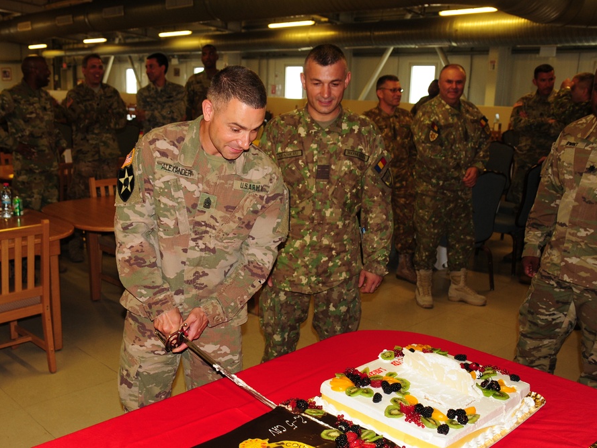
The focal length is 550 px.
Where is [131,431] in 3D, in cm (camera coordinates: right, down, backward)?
(-41, 51, -136)

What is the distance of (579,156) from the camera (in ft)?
7.64

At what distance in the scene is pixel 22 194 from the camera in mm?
5121

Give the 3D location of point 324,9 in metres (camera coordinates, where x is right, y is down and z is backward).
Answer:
(0.35, -2.89, -7.41)

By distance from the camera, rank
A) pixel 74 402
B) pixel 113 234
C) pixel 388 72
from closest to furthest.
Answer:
pixel 74 402 < pixel 113 234 < pixel 388 72

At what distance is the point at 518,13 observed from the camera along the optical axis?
18.8 feet

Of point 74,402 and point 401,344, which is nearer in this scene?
point 401,344

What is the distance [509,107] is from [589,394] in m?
8.96

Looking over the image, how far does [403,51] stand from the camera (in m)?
13.1

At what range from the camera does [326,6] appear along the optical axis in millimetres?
7315

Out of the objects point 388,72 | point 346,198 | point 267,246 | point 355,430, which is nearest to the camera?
point 355,430

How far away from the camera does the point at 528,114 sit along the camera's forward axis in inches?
241

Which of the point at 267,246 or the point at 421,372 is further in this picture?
the point at 267,246

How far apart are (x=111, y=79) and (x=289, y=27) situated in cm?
1186

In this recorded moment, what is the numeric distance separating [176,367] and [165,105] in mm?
4968

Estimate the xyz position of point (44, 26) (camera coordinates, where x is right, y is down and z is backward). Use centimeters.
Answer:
(-580, -451, -1275)

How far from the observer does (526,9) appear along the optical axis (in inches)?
218

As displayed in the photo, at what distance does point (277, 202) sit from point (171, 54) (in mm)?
15985

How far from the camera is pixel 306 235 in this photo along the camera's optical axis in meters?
2.44

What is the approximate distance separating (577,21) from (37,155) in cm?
586

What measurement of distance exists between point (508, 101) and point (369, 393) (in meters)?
11.5

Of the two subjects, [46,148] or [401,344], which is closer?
[401,344]

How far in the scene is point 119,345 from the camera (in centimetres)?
373
